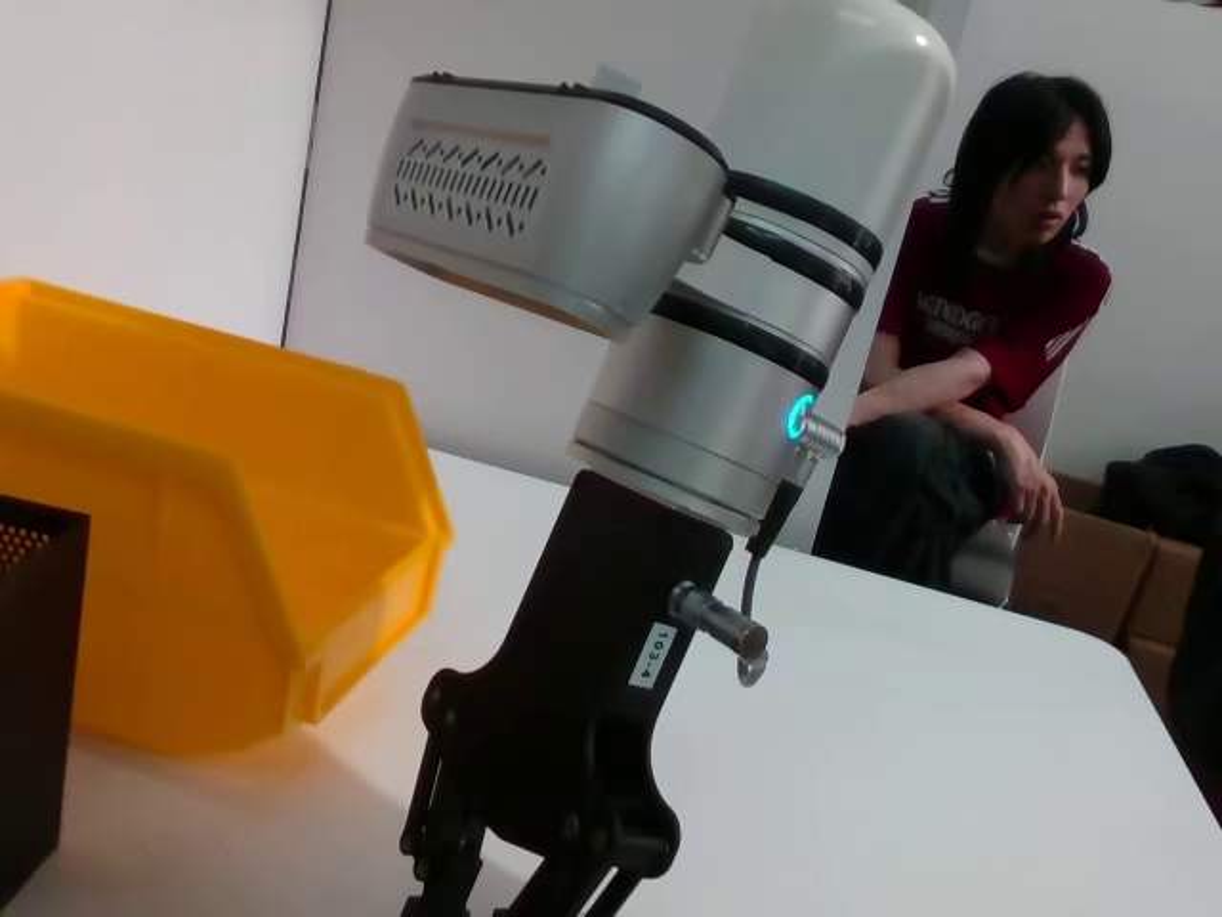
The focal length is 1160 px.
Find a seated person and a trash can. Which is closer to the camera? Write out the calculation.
Seated person: pixel (974, 323), depth ≈ 175.6 cm
Trash can: pixel (212, 516), depth ≈ 36.7 cm
Compare the depths: 36.7 < 175.6
Closer: trash can
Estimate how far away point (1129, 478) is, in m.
2.689
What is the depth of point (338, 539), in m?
0.496
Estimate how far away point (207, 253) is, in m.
0.711
